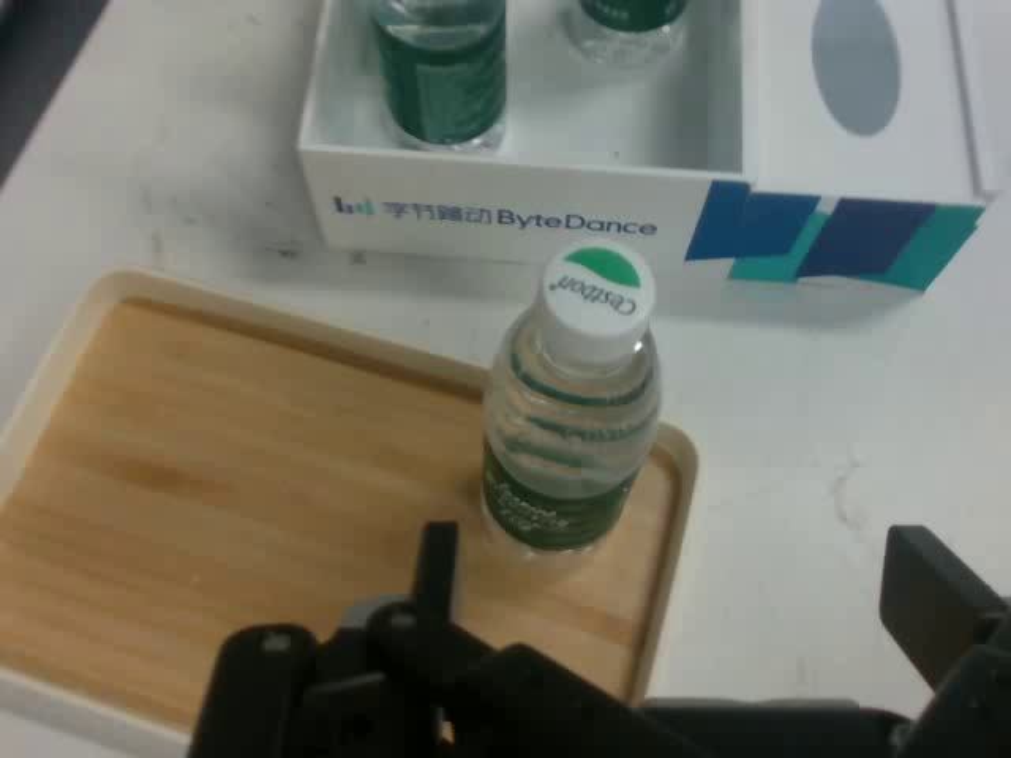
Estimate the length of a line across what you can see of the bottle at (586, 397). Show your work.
Actual span ≈ 5.8 cm
Endpoints: (485, 393), (661, 400)
Apparent span = √((661 − 485)² + (400 − 393)²) = 176 px
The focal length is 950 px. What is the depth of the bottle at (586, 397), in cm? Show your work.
Depth = focal length × actual span / apparent span = 950 × 5.8 / 176 = 31.3 cm
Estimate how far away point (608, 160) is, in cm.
50.0
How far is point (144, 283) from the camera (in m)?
0.461
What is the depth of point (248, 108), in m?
0.515
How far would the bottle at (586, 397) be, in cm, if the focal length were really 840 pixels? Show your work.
Depth = focal length × actual span / apparent span = 840 × 5.8 / 176 = 27.7 cm
